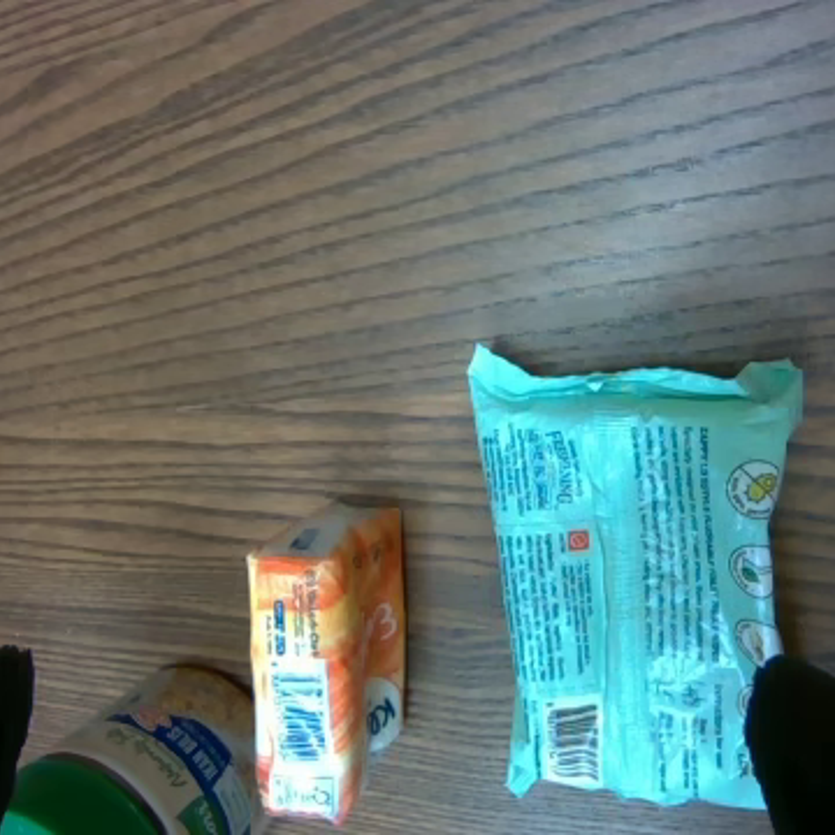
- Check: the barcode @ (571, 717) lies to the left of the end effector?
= No.
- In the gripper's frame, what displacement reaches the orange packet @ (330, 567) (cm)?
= left 1.6, down 4.1, forward 8.2
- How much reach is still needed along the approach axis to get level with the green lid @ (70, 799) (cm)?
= 6.6
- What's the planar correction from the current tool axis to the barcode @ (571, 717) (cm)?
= right 4.7, down 8.3
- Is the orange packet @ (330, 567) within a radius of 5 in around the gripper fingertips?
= Yes.
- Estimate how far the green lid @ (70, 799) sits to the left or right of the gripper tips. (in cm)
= left 8.6
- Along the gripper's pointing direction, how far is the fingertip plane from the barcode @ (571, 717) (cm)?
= 7.5
